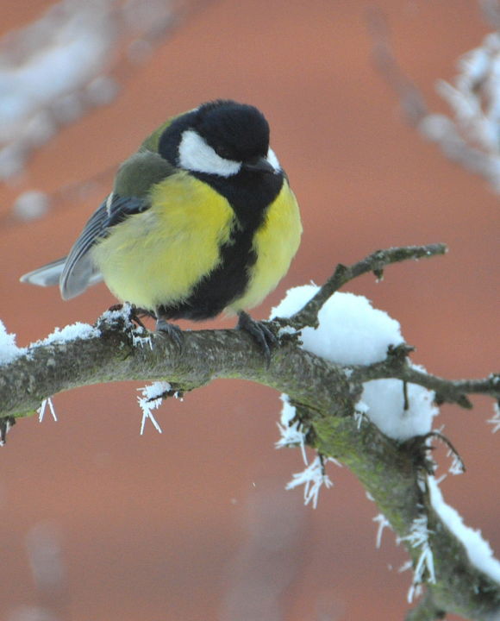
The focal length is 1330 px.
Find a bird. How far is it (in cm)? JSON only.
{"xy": [191, 223], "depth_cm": 39.3}
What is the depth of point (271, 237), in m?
0.402
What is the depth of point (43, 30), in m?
0.437
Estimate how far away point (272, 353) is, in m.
0.342
